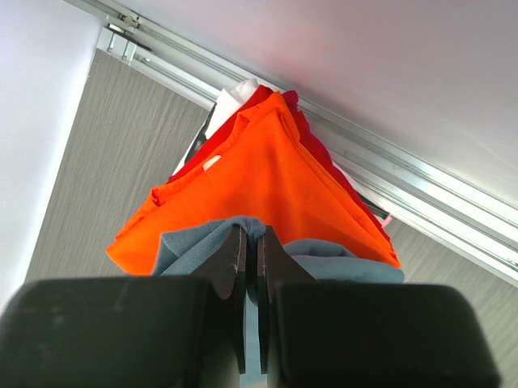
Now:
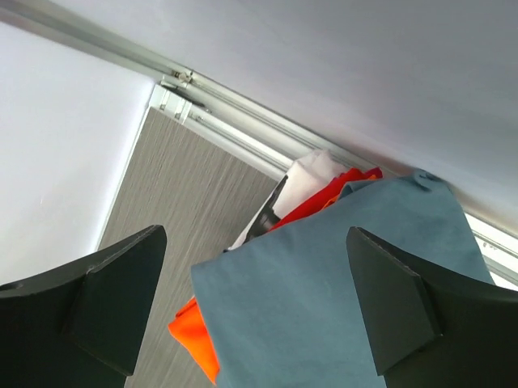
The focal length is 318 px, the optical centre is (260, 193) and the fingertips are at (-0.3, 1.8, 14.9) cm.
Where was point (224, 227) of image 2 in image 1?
[168, 159]
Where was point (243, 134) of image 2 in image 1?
[183, 72]
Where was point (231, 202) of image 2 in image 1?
[173, 135]
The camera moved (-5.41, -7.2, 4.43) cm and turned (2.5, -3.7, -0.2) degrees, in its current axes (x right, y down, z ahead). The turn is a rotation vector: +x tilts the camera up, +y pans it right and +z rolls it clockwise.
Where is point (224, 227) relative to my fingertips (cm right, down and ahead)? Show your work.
In image 1: (168, 159)
Lens distortion: small
Corrected for the turn = (168, 159) rotated by (-2.5, 3.7, 0.2) degrees = (190, 173)
Parallax in y = 173 - 227 = -54 px
Pixels from centre = 173 - 193 = -20 px
Depth = (focal length * move down - pixels from centre * move ahead) / parallax = (318 * (-7.2) - (-20) * 4.43) / (-54) = (-2289.6 - (-88.6)) / (-54) = -2201 / (-54) = 40.8 cm
Right of the camera = (x - centre x) * depth / focal length = (224 - 260) * 40.8 / 318 = -4.6 cm
Down from the camera = (y - centre y) * depth / focal length = (227 - 193) * 40.8 / 318 = 4.4 cm
Offset = (right, down, depth) - fingertips = (-4.6, 4.4, 40.8) - (-0.3, 1.8, 14.9) = (-4.3, 2.6, 25.9) cm
Would the fingertips close on that exact spot? no
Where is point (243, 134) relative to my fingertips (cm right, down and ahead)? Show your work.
In image 1: (183, 72)
Lens distortion: small
Corrected for the turn = (183, 72) rotated by (-2.5, 3.7, 0.2) degrees = (206, 89)
Parallax in y = 89 - 134 = -45 px
Pixels from centre = 89 - 193 = -104 px
Depth = (focal length * move down - pixels from centre * move ahead) / parallax = (318 * (-7.2) - (-104) * 4.43) / (-45) = (-2289.6 - (-460.72)) / (-45) = -1828.88 / (-45) = 40.6 cm
Right of the camera = (x - centre x) * depth / focal length = (243 - 260) * 40.6 / 318 = -2.2 cm
Down from the camera = (y - centre y) * depth / focal length = (134 - 193) * 40.6 / 318 = -7.5 cm
Offset = (right, down, depth) - fingertips = (-2.2, -7.5, 40.6) - (-0.3, 1.8, 14.9) = (-1.9, -9.3, 25.7) cm
Would the fingertips close on that exact spot? no
